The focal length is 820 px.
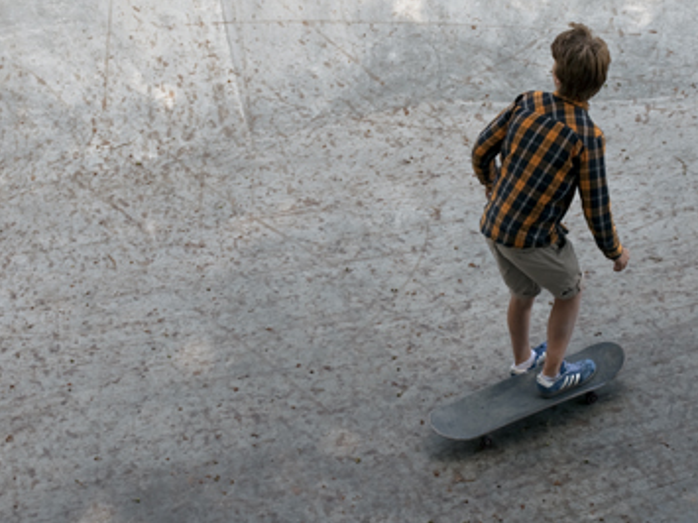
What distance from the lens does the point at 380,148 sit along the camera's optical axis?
6.09 meters

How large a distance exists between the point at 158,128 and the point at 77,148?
625mm

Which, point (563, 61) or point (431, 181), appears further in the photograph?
point (431, 181)

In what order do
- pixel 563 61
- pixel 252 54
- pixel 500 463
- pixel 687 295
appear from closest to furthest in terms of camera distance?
1. pixel 563 61
2. pixel 500 463
3. pixel 687 295
4. pixel 252 54

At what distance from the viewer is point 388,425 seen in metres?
4.03

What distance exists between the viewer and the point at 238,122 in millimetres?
6353

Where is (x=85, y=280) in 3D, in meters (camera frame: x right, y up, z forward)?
(-1.67, -0.12, 5.16)

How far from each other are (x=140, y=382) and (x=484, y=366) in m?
1.84

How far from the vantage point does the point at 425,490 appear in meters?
3.66

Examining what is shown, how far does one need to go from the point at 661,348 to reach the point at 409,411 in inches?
52.9

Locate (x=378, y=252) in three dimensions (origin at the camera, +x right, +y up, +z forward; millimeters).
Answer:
(184, 58, 5179)

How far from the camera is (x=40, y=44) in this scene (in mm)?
6688

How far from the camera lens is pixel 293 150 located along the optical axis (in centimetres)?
613

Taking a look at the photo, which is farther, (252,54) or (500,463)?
(252,54)

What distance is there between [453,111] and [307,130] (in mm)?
1147

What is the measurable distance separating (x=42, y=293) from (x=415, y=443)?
2596 millimetres

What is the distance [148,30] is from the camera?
680 cm

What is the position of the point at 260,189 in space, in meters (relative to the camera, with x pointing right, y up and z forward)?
(-0.63, 0.51, 5.80)

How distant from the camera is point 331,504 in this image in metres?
3.65

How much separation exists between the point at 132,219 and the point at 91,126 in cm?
115

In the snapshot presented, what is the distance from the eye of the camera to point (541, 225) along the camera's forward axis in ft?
10.9

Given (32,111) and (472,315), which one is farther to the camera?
(32,111)

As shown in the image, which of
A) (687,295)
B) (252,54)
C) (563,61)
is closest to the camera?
(563,61)
